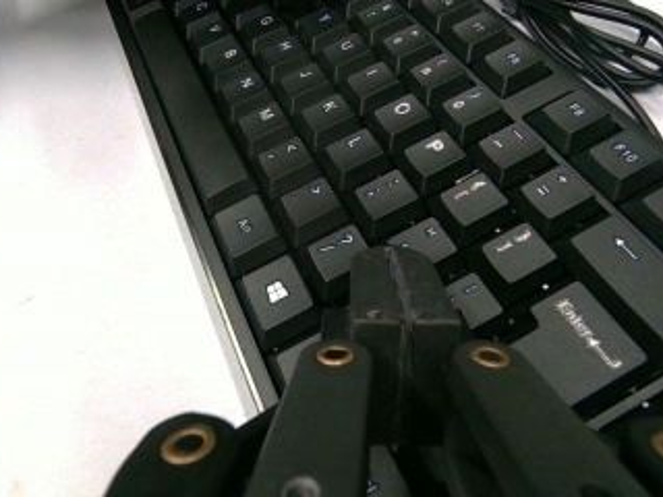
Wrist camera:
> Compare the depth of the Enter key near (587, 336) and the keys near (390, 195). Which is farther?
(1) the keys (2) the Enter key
(1)
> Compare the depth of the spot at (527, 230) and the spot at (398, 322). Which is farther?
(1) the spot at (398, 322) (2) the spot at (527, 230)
(2)
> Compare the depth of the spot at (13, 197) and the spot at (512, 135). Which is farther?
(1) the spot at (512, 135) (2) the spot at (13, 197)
(2)
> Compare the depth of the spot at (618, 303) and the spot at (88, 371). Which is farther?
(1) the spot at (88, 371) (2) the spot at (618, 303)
(1)
